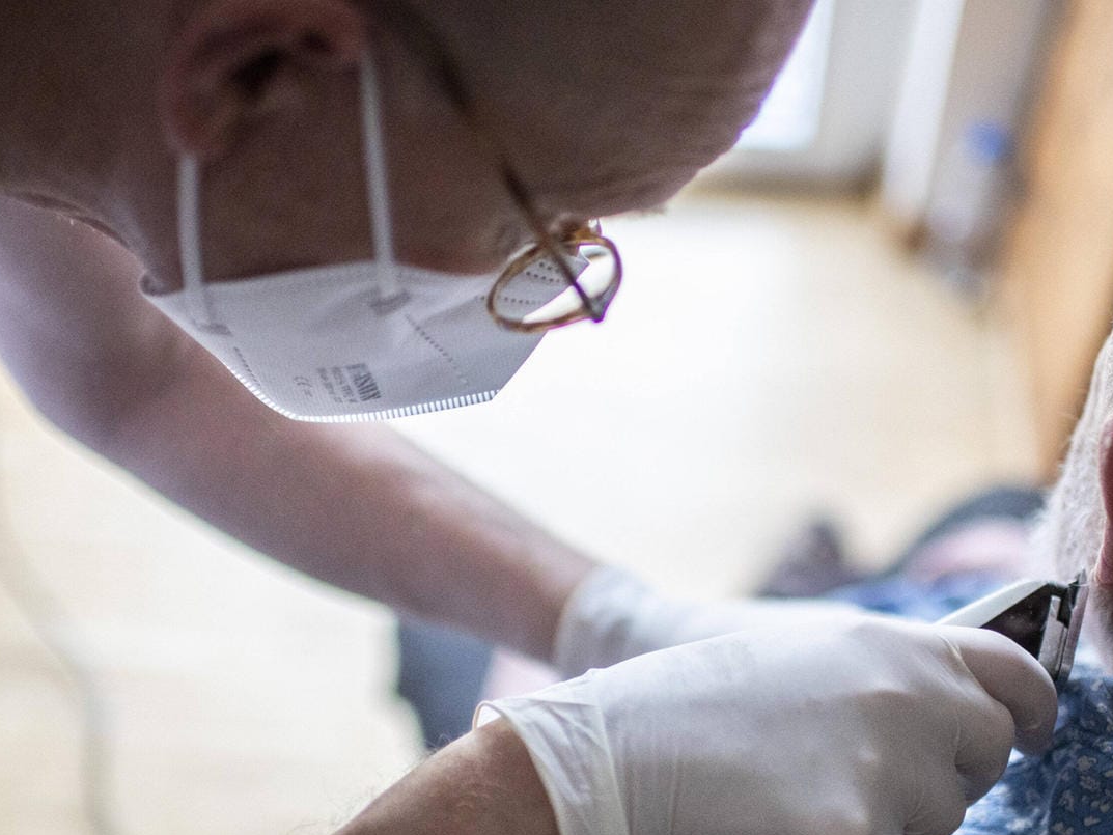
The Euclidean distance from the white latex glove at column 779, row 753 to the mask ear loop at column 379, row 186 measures 0.193 meters.
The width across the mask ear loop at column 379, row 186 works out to 0.005 meters.
